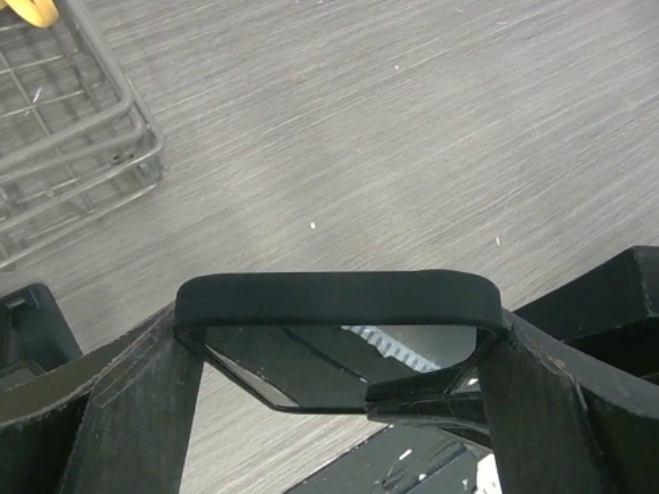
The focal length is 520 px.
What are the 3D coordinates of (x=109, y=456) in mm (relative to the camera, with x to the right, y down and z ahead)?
(-36, 34, 87)

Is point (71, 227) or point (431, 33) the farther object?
point (431, 33)

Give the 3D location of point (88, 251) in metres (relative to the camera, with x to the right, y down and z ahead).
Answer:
(-0.187, 0.004, 0.411)

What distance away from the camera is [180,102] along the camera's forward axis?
0.436m

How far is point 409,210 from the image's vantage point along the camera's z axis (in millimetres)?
483

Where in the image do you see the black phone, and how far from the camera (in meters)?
(338,356), 0.132 meters

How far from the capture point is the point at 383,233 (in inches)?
18.69

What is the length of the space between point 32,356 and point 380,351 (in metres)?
0.355

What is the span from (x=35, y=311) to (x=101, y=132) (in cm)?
14.6

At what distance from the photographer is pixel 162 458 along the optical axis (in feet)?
0.364

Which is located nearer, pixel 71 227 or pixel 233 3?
pixel 71 227

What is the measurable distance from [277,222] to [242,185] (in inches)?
1.68

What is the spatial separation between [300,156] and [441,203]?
14.1 centimetres

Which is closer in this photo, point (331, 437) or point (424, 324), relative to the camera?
point (424, 324)

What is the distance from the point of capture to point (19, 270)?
39.8 centimetres

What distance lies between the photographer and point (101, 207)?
16.35 inches

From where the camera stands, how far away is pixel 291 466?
44.0 cm

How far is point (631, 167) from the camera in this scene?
1.818 feet
